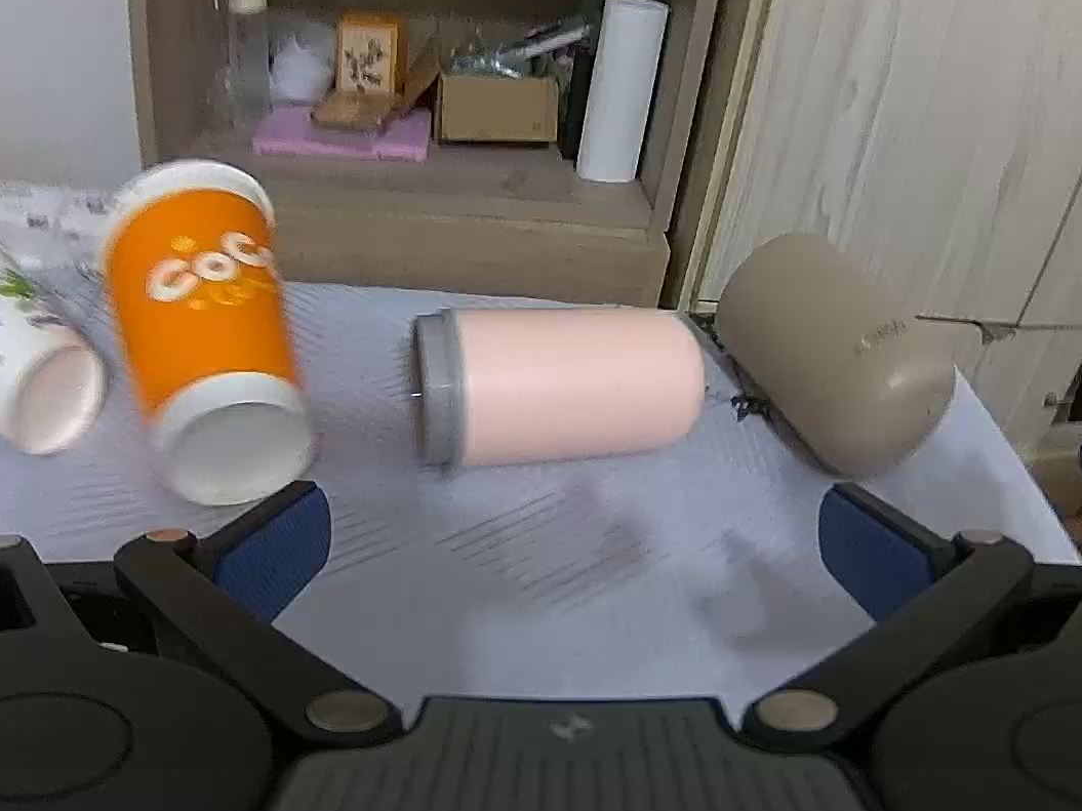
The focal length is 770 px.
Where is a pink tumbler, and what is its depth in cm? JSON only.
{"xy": [568, 387], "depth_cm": 28.7}
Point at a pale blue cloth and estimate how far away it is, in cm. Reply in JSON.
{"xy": [517, 561], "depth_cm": 27.3}
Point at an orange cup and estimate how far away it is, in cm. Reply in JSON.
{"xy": [209, 335], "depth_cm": 25.6}
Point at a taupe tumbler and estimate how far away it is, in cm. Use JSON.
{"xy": [840, 351], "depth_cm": 30.7}
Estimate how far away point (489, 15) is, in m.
0.834
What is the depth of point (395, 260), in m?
0.666
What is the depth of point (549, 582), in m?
0.268
